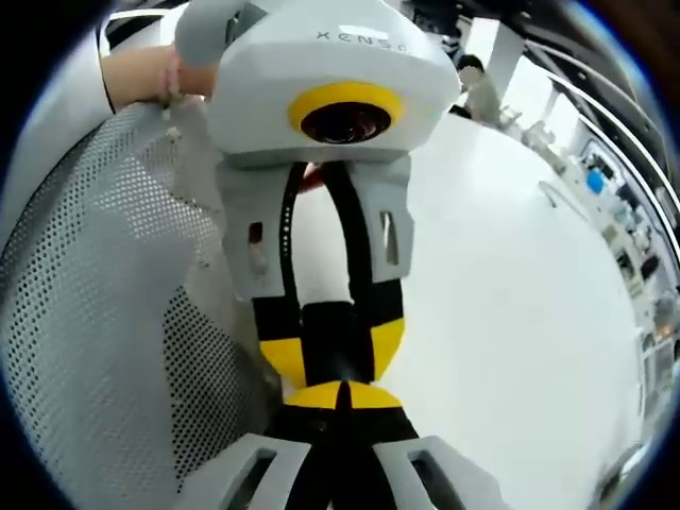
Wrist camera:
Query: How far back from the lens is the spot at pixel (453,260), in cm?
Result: 20.1
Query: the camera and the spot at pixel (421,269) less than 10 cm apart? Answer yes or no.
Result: no
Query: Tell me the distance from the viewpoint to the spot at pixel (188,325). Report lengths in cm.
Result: 13.4
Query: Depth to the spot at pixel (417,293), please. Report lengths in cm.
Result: 17.6
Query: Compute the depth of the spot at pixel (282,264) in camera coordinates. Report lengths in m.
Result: 0.088
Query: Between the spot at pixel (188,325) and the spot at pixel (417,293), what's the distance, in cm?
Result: 18.1
